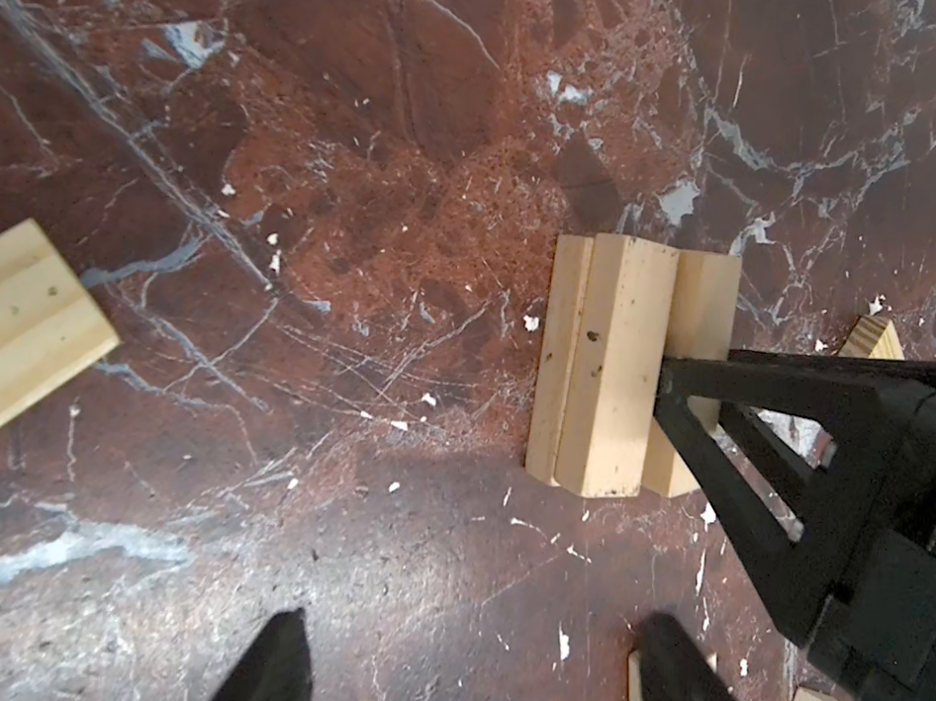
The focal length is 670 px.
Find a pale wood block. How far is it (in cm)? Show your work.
Pixel: (576, 246)
Edges: (540, 479), (575, 236)
Span in the image = sqrt((575 - 540)**2 + (479 - 236)**2) = 246 px
Actual span ~ 7.5 cm
Depth = focal length * actual span / span in the image = 670 * 7.5 / 246 = 20.4 cm
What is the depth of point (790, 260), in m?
0.295
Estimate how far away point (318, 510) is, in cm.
18.6
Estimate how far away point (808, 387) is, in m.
0.173
